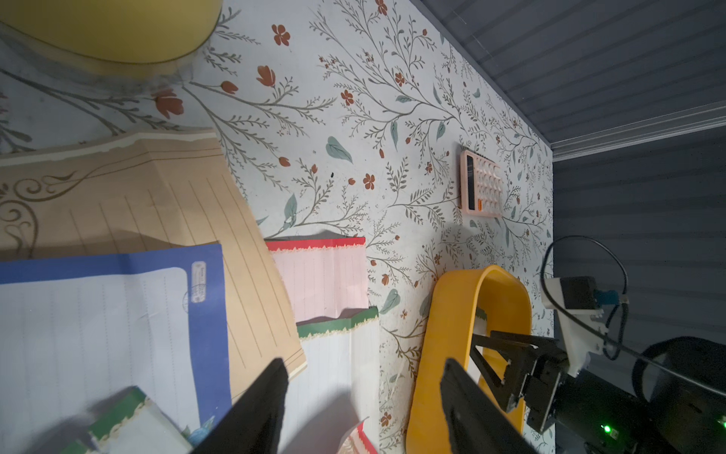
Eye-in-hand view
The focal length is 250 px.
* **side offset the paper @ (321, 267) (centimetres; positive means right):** -3.6
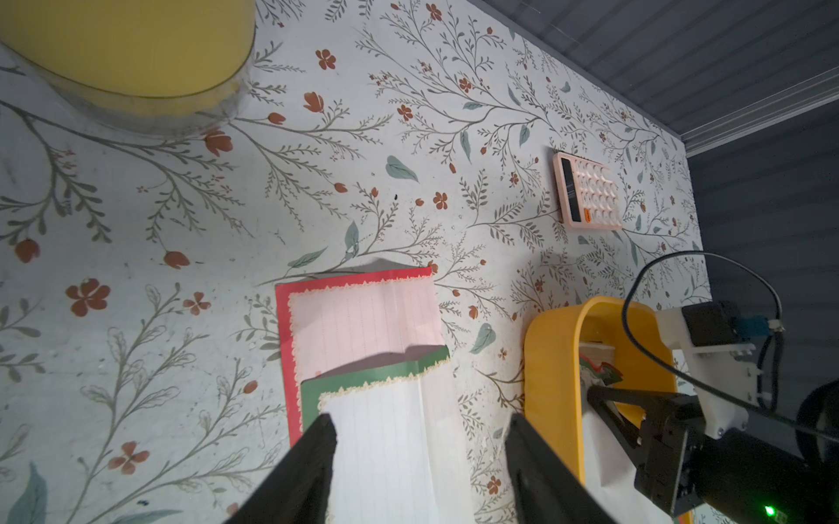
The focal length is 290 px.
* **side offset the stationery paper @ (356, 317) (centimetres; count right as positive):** -4.5
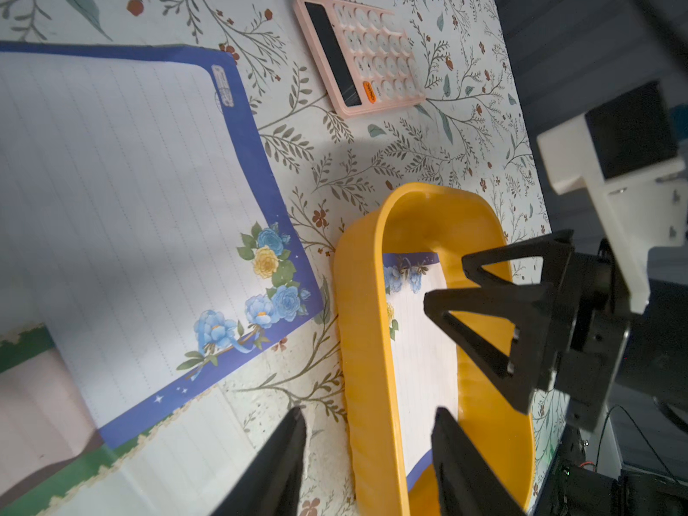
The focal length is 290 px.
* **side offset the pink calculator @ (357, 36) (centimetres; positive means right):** -0.8
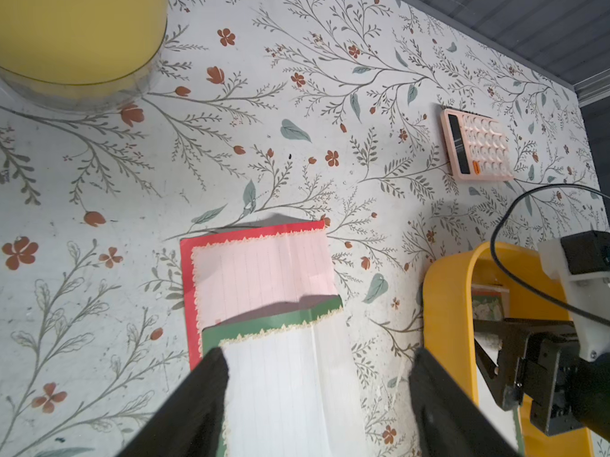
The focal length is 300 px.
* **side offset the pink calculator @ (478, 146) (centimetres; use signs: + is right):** 20.9
